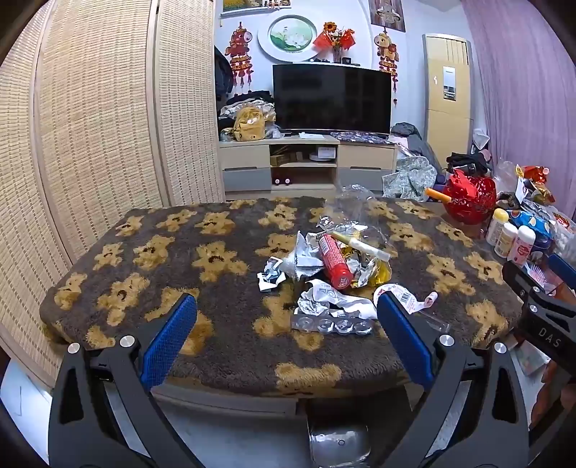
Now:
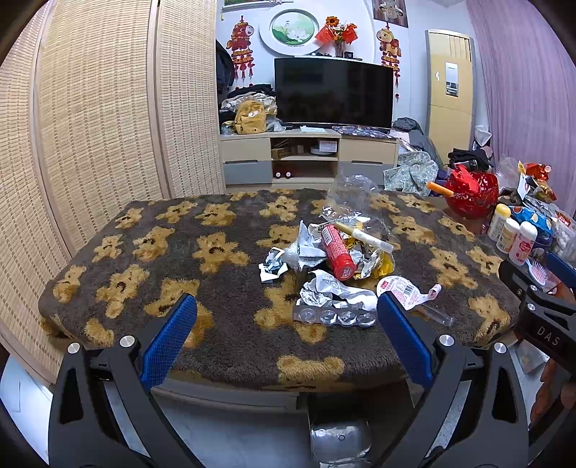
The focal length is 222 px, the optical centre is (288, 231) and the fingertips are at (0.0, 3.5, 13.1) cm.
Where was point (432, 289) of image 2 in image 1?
[429, 297]
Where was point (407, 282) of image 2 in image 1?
[404, 290]
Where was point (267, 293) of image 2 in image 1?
[265, 302]
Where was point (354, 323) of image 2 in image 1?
[351, 331]
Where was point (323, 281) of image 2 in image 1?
[320, 290]
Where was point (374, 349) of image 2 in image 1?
[371, 356]
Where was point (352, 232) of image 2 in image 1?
[349, 241]
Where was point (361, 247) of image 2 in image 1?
[358, 256]
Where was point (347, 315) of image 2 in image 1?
[344, 323]
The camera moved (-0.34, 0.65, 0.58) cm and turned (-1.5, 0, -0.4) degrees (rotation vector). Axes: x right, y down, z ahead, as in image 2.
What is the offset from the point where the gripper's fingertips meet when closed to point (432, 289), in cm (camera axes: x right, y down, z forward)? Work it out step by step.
In image 1: (429, 297)
Lens distortion: too large to triangulate
Depth ≈ 24.3 cm
Right of the camera ≈ 19.3 cm
Down from the camera ≈ 7.8 cm
From the fingertips = (right, down, depth) − fingertips = (19.3, 7.8, 24.3) − (0.0, 3.5, 13.1) = (19.3, 4.3, 11.2) cm
Between the fingers? no
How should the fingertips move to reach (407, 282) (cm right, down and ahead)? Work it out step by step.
In image 1: (404, 290)
Lens distortion: too large to triangulate
Depth ≈ 30.8 cm
Right of the camera ≈ 18.8 cm
Down from the camera ≈ 8.0 cm
From the fingertips = (right, down, depth) − fingertips = (18.8, 8.0, 30.8) − (0.0, 3.5, 13.1) = (18.8, 4.5, 17.7) cm
Between the fingers? no
